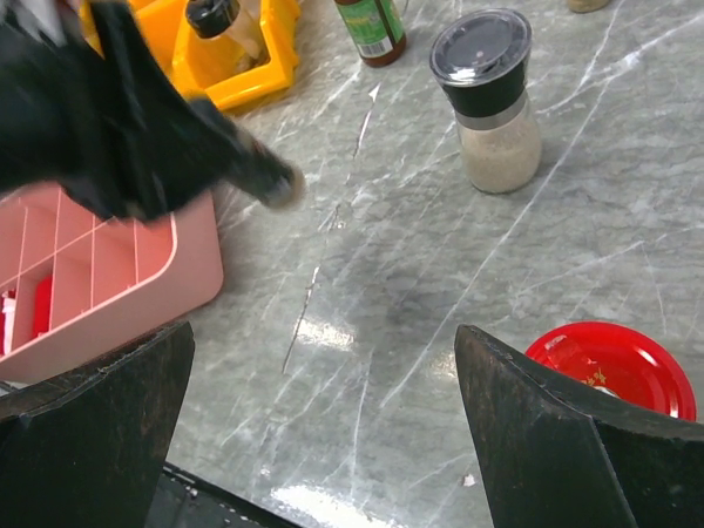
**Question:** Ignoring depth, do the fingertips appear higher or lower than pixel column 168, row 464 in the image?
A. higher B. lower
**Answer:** A

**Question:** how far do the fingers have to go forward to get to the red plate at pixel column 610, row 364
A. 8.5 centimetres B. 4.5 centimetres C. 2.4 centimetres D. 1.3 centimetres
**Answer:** D

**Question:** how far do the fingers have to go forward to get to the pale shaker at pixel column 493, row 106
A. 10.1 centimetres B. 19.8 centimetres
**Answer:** B

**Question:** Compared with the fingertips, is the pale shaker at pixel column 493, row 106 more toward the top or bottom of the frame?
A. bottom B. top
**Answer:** B

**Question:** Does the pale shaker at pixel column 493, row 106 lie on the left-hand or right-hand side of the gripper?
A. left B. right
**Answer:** B

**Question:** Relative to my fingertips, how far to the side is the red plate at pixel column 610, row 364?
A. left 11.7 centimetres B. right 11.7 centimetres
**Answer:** B

